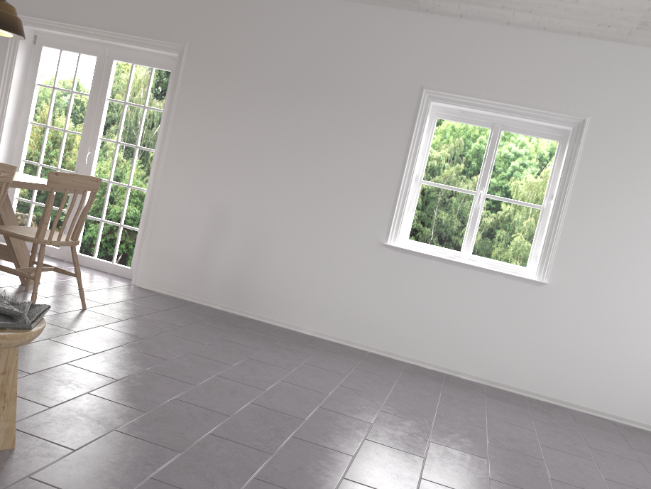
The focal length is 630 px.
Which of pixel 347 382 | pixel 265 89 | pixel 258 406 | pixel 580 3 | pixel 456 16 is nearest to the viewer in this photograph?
pixel 258 406

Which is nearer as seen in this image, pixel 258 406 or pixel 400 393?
pixel 258 406

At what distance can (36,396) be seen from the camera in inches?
106

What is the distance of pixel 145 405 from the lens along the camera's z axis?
2.86m

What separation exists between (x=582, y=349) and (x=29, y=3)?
5.47 metres

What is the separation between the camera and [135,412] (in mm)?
2762

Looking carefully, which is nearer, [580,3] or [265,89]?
[580,3]

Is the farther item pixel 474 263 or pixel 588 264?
pixel 474 263

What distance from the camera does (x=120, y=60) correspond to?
5.63 metres

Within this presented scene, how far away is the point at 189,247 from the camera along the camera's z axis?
209 inches

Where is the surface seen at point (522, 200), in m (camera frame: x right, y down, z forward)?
(1.52, -0.34, 4.86)

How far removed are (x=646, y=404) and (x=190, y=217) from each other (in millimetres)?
3780

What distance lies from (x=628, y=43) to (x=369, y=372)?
2.96 m

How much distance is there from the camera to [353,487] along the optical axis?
8.24ft

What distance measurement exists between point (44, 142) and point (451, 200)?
3.76 m

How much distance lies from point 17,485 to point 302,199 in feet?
11.0

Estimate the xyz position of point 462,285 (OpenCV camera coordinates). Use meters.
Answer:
(1.04, 0.31, 4.78)

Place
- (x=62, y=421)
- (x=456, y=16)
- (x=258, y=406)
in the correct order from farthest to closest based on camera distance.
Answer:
1. (x=456, y=16)
2. (x=258, y=406)
3. (x=62, y=421)

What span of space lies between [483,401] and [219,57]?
3389mm

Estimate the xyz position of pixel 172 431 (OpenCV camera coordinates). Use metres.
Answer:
(-0.65, 0.79, 2.65)

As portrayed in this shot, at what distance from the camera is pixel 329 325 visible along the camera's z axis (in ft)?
16.5

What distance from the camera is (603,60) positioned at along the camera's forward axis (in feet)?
14.8

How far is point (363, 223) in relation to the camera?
16.2ft
